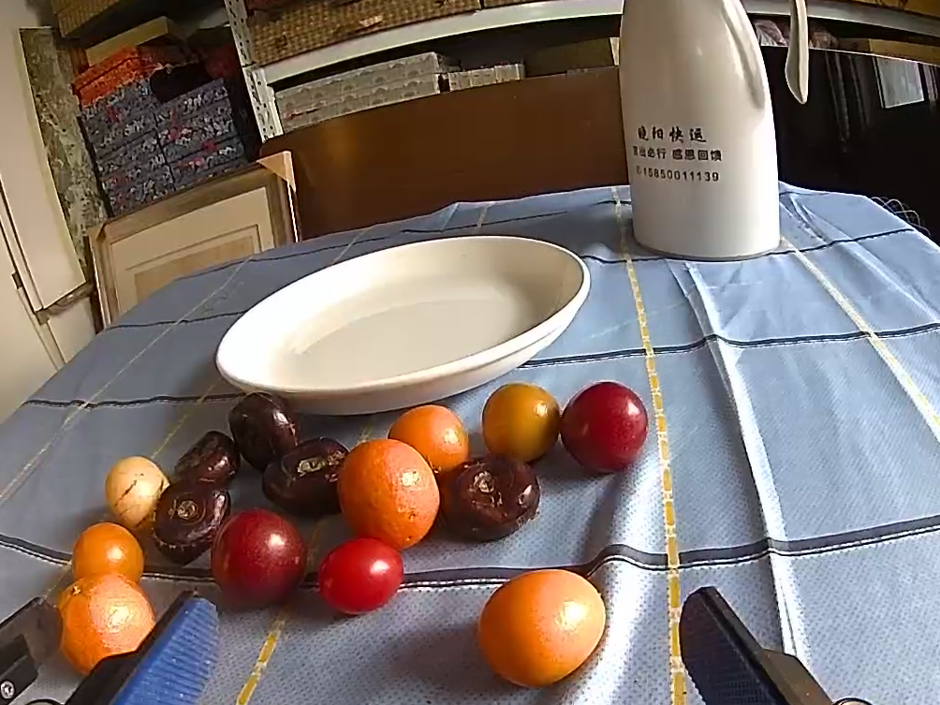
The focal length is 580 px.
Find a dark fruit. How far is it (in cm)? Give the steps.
Pixel: (492, 498)
Endpoints: (442, 498), (539, 498)
Size in the image = 539 − 442 = 97 px
Physical size ≈ 3.9 cm
Depth = focal length × physical size ÷ size in the image = 580 × 3.9 ÷ 97 = 23.3 cm
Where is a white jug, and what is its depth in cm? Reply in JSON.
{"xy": [694, 93], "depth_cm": 36.5}
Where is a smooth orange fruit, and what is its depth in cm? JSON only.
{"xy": [543, 621], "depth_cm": 16.2}
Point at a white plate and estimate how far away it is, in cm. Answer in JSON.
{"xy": [408, 325], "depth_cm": 41.6}
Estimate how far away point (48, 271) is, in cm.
124.7
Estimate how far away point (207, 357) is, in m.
0.474
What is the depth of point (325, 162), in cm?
121.2
